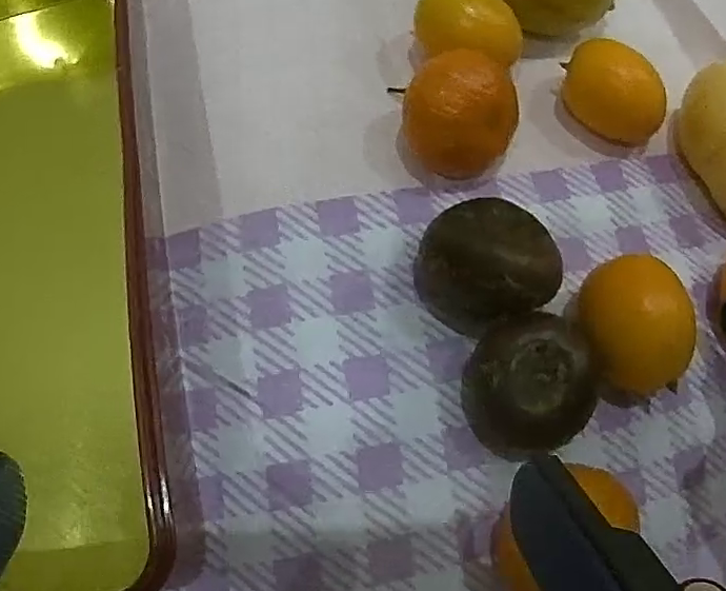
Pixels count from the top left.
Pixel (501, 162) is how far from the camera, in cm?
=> That's 22.1cm.
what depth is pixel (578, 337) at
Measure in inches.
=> About 7.0in from the camera.
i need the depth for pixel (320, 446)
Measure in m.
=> I'd estimate 0.180m.
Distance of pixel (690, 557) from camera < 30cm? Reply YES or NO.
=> YES
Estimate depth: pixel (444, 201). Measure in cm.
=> Maybe 21.3cm.
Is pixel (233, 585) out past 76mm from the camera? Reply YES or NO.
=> YES
